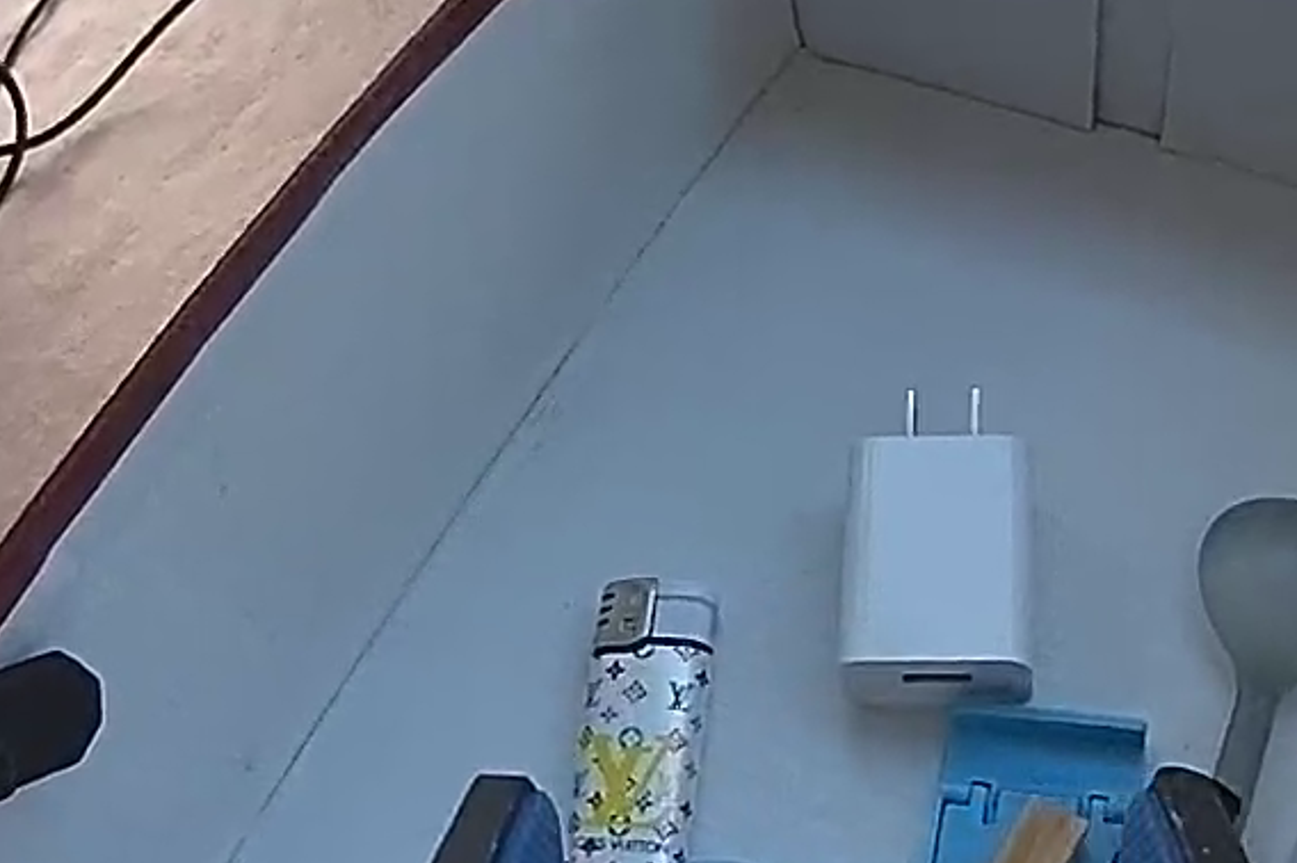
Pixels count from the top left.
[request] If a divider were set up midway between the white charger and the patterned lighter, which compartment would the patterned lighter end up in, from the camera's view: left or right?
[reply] left
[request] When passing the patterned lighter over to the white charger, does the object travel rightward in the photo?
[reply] yes
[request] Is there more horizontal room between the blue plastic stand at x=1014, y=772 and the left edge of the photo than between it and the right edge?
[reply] yes
